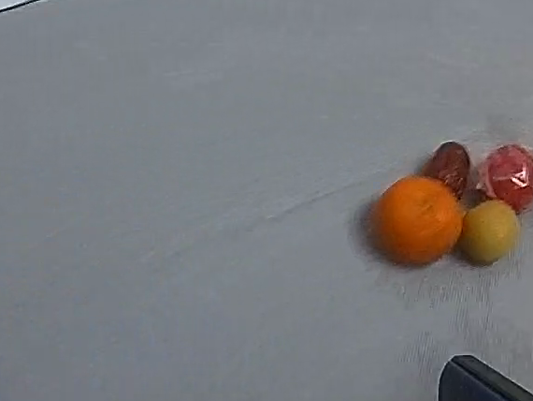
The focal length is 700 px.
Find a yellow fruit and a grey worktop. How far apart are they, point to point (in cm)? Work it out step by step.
Yellow fruit: pixel (489, 231), depth ≈ 27.7 cm
Grey worktop: pixel (146, 149), depth ≈ 33.0 cm
Gap in the image plane ≈ 15.3 cm
Depth gap = 33.0 - 27.7 = 5.3 cm
Total distance = sqrt(gap in the image plane^2 + depth gap^2) = sqrt(15.3^2 + 5.3^2) = 16.2 cm
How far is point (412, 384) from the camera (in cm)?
25.3
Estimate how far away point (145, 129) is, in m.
0.338
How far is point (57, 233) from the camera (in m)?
0.302
